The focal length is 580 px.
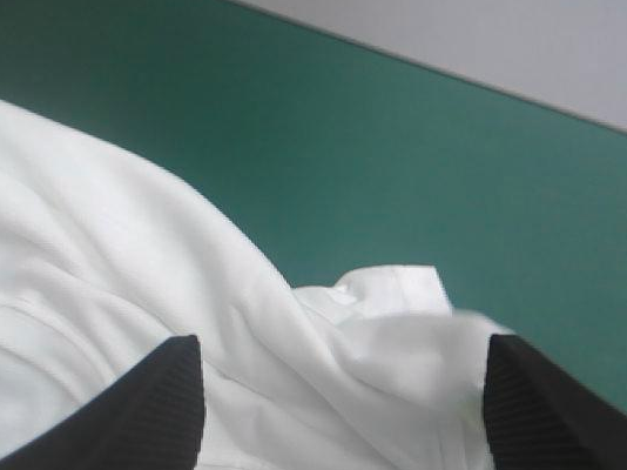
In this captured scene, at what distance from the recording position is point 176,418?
0.106 m

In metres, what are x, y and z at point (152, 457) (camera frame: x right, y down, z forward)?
(-0.026, 0.036, 0.095)

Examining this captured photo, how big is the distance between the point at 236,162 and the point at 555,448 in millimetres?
296

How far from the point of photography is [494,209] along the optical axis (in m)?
0.348

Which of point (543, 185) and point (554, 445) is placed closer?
point (554, 445)

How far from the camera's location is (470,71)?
38.8cm

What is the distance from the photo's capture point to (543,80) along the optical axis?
38.5cm

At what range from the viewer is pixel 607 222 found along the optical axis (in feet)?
1.132

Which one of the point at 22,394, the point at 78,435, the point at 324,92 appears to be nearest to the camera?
the point at 78,435

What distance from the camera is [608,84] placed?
38.4 cm

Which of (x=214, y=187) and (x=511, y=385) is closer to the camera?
(x=511, y=385)

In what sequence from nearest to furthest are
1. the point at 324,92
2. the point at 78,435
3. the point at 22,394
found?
1. the point at 78,435
2. the point at 22,394
3. the point at 324,92

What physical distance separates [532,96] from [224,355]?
260mm

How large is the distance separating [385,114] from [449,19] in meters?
0.095

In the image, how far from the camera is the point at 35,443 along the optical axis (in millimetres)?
82

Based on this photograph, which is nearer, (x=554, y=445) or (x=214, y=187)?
(x=554, y=445)

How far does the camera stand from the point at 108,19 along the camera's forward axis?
0.400m

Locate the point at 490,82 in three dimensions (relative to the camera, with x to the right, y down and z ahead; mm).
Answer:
(118, -102, 384)

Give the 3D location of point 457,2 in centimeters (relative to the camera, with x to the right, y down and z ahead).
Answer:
(10.3, -16.6, 41.2)

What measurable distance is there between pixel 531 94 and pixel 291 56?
16.1 cm

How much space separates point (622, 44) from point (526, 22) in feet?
0.221

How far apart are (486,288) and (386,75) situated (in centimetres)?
15.5

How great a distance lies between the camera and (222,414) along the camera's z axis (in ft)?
0.897
